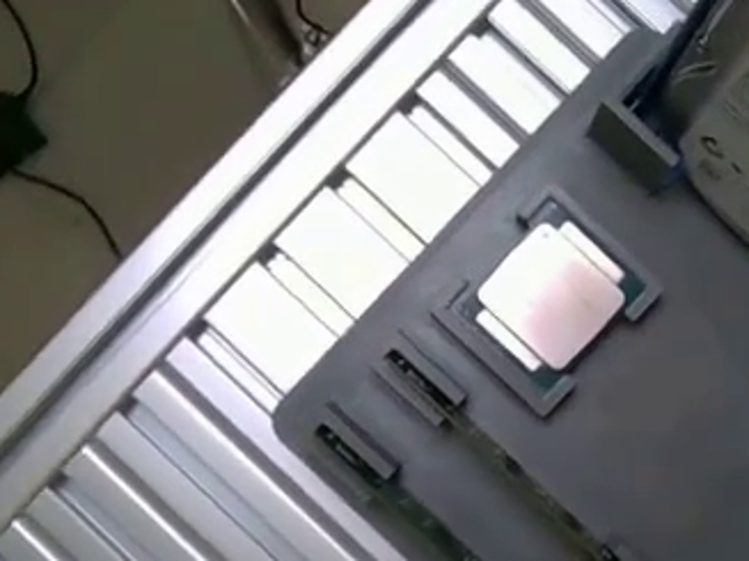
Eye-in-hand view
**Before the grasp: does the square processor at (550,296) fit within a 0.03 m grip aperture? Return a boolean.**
False

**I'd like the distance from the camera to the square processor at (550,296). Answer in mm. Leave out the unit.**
323

